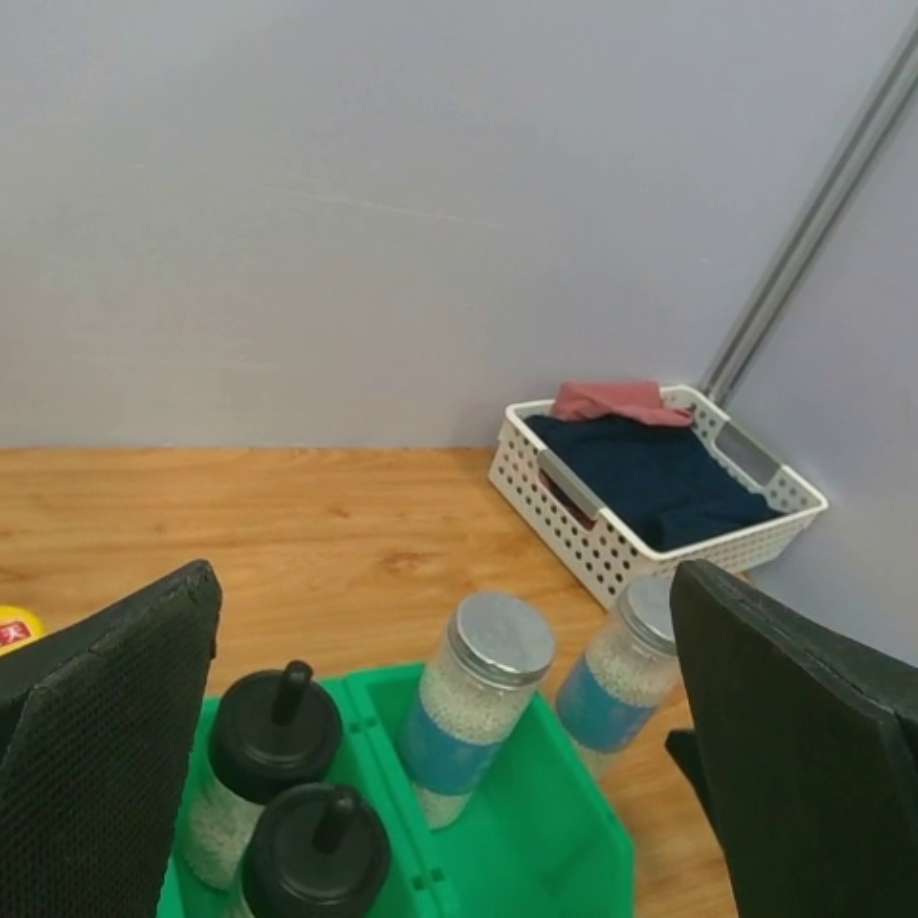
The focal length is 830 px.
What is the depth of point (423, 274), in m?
0.691
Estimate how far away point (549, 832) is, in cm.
48.5
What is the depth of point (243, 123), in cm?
55.3
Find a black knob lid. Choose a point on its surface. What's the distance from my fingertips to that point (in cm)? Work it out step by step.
Where the fingertips would meet: pixel (450, 570), depth ≈ 14.9 cm
Black knob lid: pixel (280, 727), depth ≈ 38.8 cm
Forward = object depth - fingertip depth = 38.8 - 14.9 = 23.9 cm
Right of the fingertips ≈ -8.1 cm
Down from the fingertips ≈ 10.4 cm
Total distance = √(forward² + right² + down²) = √(23.9² + (-8.1)² + 10.4²) = 27.3 cm
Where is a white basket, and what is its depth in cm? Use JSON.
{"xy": [599, 549], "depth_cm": 70.2}
